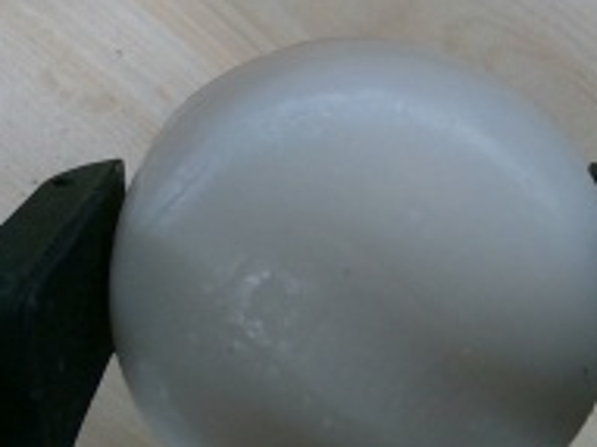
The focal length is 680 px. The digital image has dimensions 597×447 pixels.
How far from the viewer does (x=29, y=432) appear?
0.07 meters

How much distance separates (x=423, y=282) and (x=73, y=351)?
0.04 metres

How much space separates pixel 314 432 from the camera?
7.8cm

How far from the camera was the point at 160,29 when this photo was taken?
176 mm

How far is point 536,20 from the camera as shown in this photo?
17.5cm

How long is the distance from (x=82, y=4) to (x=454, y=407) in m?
0.14

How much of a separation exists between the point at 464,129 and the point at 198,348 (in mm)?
38

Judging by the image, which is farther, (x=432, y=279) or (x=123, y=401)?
(x=123, y=401)

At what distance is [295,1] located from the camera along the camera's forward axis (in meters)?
0.17

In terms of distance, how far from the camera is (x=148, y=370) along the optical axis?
0.08m

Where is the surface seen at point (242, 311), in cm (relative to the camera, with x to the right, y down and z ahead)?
(-0.6, 0.9, 7.5)

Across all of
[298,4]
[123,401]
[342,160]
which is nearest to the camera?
[342,160]

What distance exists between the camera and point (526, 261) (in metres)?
0.07

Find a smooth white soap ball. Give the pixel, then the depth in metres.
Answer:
(364, 282), 0.073 metres

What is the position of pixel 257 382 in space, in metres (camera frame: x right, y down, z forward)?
(-0.004, 0.017, 0.077)

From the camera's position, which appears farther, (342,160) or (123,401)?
(123,401)

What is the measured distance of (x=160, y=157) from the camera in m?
0.08
